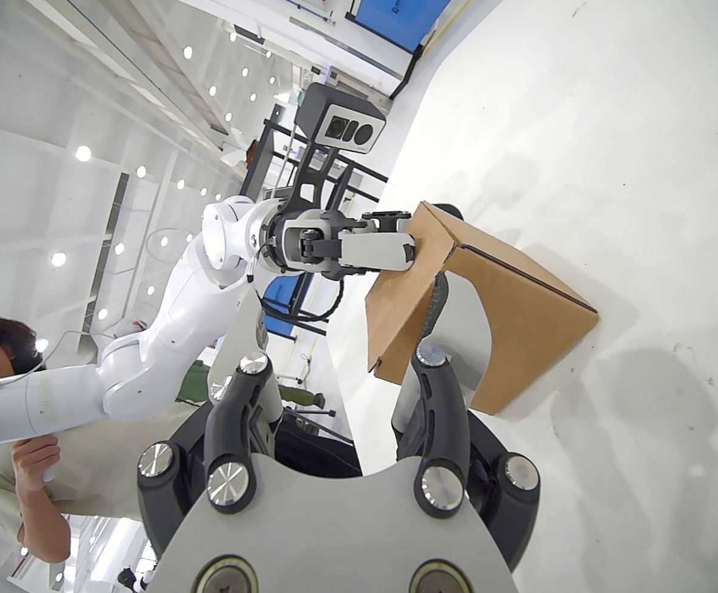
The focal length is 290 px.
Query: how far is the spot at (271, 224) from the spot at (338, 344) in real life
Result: 313 mm.
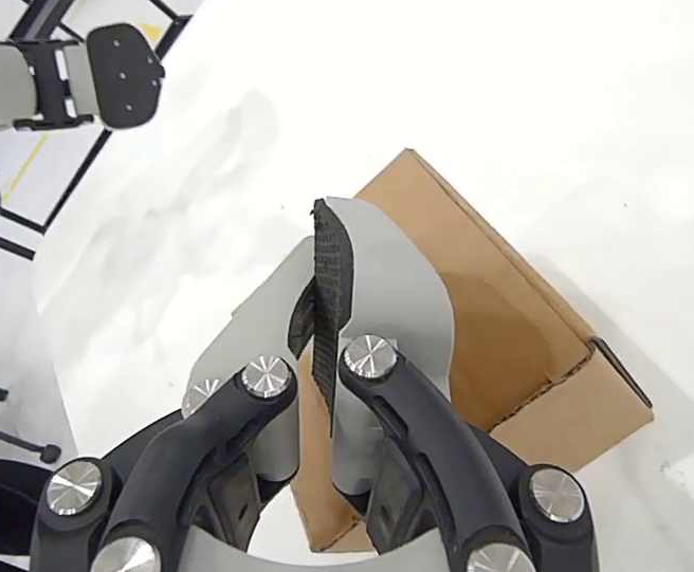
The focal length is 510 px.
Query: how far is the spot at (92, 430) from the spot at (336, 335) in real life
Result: 301 mm.
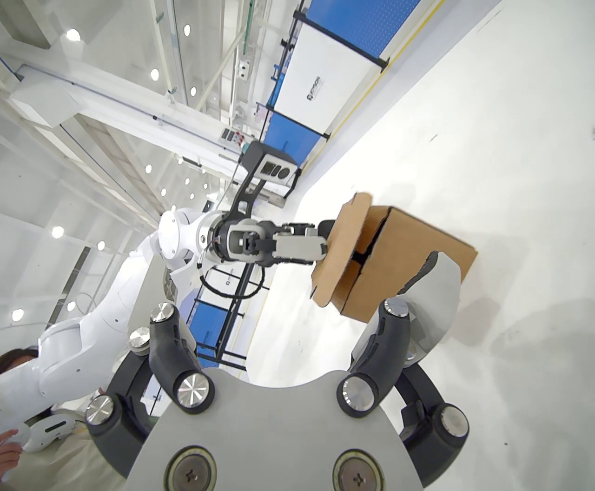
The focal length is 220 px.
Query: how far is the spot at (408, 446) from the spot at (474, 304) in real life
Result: 128 mm.
